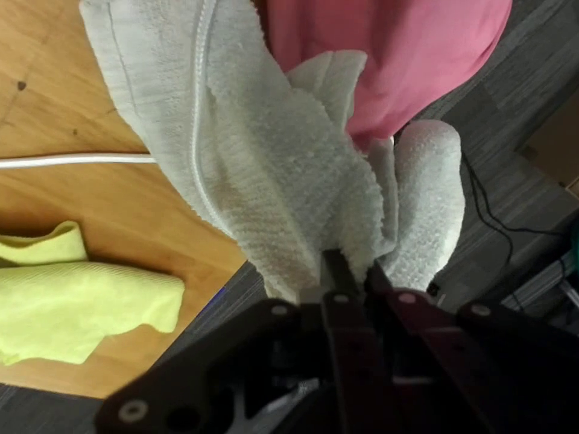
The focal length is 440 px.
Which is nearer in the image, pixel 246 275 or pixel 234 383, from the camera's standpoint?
pixel 234 383

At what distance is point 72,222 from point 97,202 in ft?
0.083

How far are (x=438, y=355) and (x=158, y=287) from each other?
0.329 m

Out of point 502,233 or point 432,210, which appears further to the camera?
point 502,233

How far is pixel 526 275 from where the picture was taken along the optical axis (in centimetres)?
224.8

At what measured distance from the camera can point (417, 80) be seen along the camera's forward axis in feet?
0.970

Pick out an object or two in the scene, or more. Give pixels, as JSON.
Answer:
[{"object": "draped rope", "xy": [198, 90]}]

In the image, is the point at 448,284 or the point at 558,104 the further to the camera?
the point at 448,284

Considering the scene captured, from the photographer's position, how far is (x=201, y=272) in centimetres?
41.7

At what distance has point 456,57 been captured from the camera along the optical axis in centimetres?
30.1

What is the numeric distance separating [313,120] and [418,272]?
0.075 metres

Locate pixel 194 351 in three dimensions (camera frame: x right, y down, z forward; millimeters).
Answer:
(-22, 31, 102)

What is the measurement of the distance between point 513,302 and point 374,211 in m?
2.388

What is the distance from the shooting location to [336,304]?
12.4 cm

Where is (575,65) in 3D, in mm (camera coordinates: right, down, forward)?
(958, -509, 1535)

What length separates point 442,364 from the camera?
94 mm

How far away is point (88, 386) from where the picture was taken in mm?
470

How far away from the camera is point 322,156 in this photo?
0.177 meters
